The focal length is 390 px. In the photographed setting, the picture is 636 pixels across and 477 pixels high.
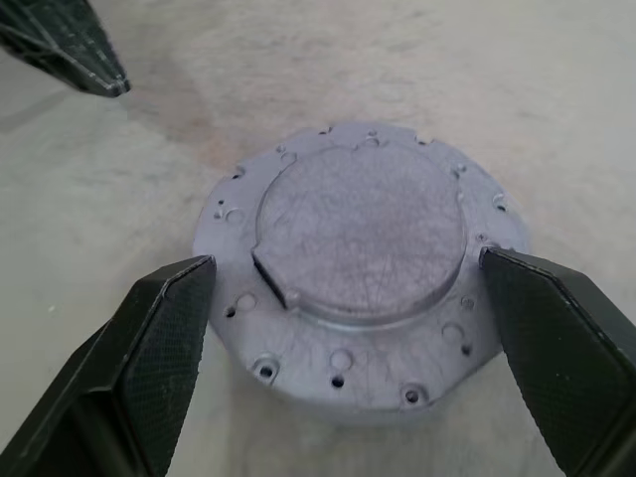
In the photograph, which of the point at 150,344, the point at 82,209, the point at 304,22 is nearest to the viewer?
the point at 150,344

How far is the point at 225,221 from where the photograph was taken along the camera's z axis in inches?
4.31

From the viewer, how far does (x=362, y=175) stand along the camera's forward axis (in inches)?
4.32

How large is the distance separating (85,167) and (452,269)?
0.135m

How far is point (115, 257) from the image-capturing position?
0.416 ft

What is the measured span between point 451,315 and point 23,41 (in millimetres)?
129

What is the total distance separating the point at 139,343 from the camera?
0.204ft

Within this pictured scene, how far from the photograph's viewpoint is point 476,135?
156 mm

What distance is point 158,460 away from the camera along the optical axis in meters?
0.065

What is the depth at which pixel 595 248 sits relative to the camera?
0.422 ft

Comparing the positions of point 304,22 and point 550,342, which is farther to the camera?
point 304,22

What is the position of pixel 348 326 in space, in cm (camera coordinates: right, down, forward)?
(0.8, 2.0, 8.8)

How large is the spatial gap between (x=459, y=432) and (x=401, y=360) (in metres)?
0.035

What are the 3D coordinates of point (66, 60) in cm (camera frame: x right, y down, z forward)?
(-6.3, -4.5, 9.8)

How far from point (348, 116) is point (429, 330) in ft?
0.340

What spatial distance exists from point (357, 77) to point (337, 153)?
0.077 meters

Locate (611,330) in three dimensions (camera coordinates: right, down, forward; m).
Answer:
(0.047, 0.015, 0.060)

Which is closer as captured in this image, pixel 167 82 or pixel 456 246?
pixel 456 246

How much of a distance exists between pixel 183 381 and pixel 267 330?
21 mm

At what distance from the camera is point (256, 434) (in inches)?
4.04

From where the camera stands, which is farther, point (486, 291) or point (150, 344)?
point (486, 291)

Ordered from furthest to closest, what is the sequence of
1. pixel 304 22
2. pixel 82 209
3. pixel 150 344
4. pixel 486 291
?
1. pixel 304 22
2. pixel 82 209
3. pixel 486 291
4. pixel 150 344

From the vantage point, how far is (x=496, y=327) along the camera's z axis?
0.090 meters
